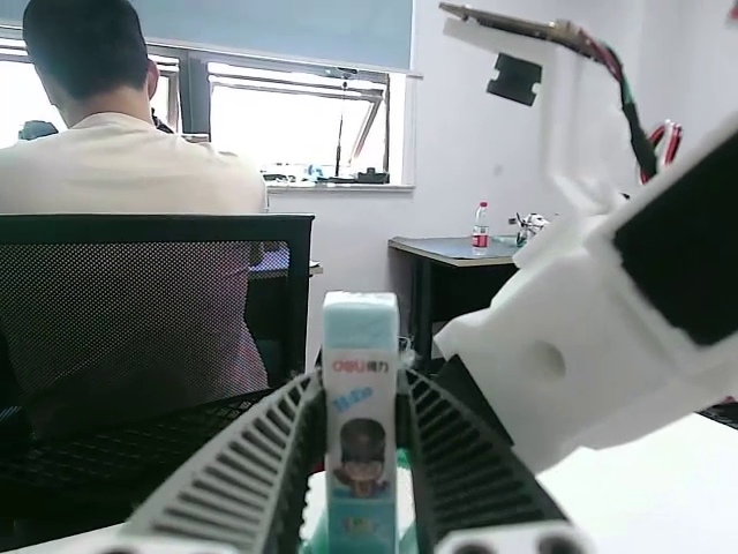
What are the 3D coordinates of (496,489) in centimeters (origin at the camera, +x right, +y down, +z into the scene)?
(2.4, 3.8, 9.1)

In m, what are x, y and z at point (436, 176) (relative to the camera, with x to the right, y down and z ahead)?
(0.396, -0.487, 2.653)

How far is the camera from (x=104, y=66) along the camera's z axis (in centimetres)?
76.7

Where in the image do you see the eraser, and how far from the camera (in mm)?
[360,347], 125 mm

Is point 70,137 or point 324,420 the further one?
point 70,137

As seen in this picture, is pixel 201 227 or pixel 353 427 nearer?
pixel 353 427

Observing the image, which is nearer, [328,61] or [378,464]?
[378,464]

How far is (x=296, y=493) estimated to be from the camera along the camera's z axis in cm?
9.8

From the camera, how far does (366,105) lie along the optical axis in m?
2.511

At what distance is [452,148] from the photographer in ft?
8.725

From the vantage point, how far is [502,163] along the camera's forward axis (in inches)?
109.55

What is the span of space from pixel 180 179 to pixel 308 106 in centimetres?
176.1

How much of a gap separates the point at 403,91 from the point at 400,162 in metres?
0.329

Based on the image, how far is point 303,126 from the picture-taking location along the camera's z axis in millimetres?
2423

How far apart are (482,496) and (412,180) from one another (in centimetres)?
256.2

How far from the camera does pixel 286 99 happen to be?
7.779ft

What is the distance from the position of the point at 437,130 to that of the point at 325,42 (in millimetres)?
685

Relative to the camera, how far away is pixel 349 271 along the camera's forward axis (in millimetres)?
2550
